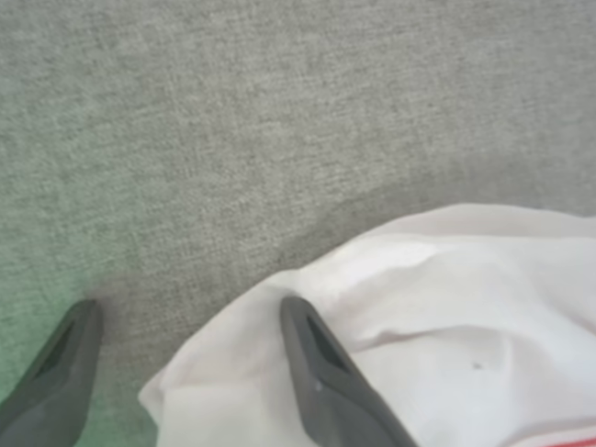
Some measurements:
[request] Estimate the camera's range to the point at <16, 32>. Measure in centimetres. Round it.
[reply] It's about 8 centimetres away.
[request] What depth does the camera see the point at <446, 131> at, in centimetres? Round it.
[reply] 12 centimetres.
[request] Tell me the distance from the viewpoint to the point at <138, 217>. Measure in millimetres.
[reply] Maybe 93 millimetres.
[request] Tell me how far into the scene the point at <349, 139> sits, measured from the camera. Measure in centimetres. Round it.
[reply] Estimated at 11 centimetres.
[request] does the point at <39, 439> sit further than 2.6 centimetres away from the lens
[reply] Yes
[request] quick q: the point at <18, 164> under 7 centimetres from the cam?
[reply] No
